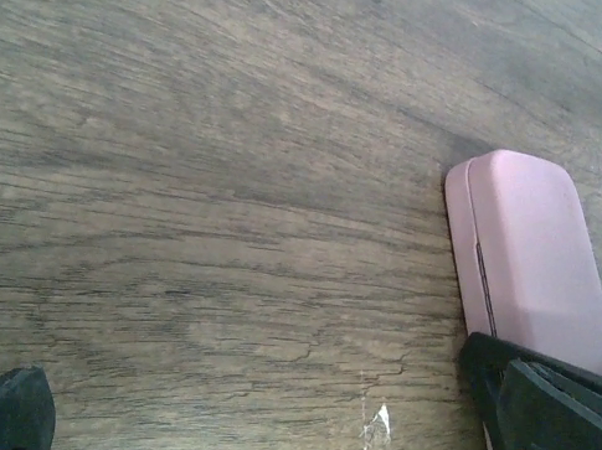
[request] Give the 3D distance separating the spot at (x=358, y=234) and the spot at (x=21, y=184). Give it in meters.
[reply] 0.126 meters.
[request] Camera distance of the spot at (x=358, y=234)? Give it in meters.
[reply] 0.204 meters.
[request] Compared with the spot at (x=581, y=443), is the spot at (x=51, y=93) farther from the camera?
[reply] Yes.
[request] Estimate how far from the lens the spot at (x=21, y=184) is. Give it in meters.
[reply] 0.137 meters.
